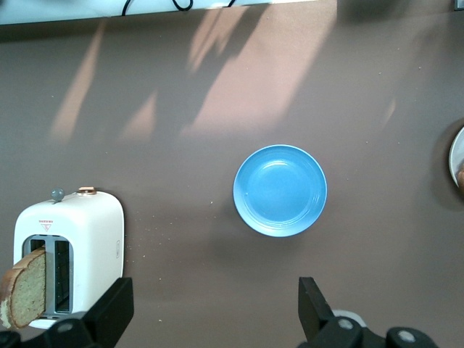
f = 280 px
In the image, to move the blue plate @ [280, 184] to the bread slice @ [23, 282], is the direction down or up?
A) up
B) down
B
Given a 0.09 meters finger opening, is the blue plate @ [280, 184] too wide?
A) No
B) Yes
B
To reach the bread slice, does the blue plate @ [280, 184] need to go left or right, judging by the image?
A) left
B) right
A
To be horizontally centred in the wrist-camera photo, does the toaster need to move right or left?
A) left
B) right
B
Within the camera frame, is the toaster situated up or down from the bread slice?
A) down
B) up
B
